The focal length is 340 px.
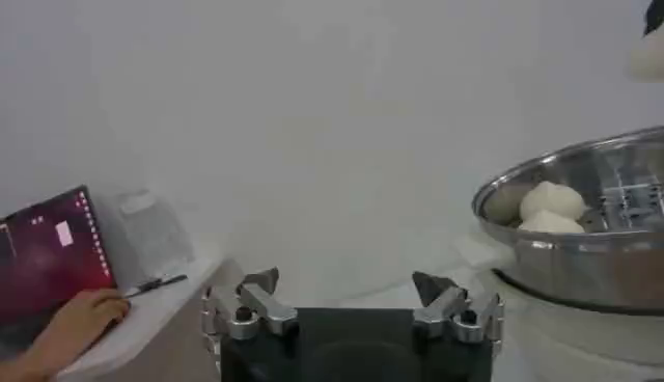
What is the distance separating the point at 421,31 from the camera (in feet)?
2.105

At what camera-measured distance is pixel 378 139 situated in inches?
27.79

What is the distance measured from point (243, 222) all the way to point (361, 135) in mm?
334

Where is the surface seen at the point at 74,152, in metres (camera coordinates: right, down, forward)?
(-0.594, -0.092, 0.789)

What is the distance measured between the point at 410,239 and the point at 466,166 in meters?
0.194

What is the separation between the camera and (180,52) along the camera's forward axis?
0.706m

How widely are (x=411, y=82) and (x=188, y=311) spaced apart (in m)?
0.599

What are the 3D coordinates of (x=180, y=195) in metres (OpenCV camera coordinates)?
(-0.346, 0.010, 0.788)

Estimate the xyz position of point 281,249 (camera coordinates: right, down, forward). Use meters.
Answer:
(-0.112, 0.135, 0.795)

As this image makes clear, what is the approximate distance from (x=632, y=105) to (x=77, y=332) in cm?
103.6

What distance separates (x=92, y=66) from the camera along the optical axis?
0.735 m

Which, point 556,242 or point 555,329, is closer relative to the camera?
point 556,242

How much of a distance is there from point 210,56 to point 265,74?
12.0 cm

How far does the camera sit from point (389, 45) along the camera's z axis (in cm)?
65.5

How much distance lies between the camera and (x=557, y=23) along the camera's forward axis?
1.999 ft

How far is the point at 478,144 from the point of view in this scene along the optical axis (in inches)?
26.95

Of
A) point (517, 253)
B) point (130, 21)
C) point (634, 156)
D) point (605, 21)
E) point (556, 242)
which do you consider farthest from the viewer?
point (130, 21)

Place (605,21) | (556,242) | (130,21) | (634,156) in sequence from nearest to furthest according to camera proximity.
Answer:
(556,242) < (634,156) < (605,21) < (130,21)

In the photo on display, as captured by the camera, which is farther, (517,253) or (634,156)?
(634,156)

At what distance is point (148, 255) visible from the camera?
797 millimetres

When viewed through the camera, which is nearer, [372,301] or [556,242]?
[556,242]

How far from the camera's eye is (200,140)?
0.750m

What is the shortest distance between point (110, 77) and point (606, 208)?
0.932 metres
